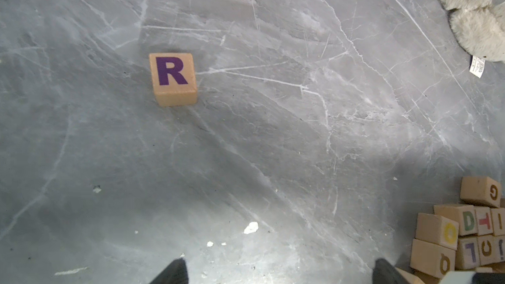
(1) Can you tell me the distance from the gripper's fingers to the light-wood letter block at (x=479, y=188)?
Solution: Around 0.311 m.
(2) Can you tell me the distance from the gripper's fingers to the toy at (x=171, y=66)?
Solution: Around 0.148 m.
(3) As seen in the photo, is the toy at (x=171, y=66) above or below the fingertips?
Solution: Above.
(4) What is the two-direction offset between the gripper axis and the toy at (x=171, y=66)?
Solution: 0.082 m left, 0.061 m up.
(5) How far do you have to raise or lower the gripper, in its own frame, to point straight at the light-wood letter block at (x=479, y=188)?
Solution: 0.087 m down.
